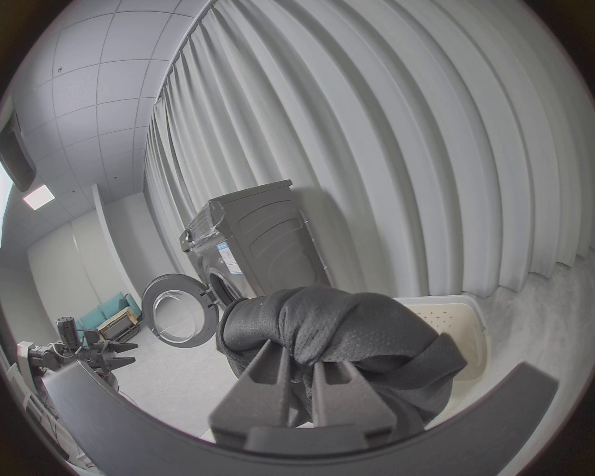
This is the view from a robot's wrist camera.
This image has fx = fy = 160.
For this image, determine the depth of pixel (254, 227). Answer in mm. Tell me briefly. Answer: The range from the camera to pixel (254, 227) is 529 millimetres.
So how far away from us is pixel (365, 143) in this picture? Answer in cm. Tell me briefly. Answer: The camera is separated from pixel (365, 143) by 58.6 centimetres.
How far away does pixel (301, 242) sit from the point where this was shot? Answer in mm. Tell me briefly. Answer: The depth of pixel (301, 242) is 699 millimetres.
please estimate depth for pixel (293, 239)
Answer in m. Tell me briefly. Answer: Relative to the camera, pixel (293, 239) sits at a depth of 0.666 metres.
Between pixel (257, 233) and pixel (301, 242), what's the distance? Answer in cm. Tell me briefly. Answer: The estimated distance from pixel (301, 242) to pixel (257, 233) is 22.7 centimetres.
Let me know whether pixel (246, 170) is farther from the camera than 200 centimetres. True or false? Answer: false
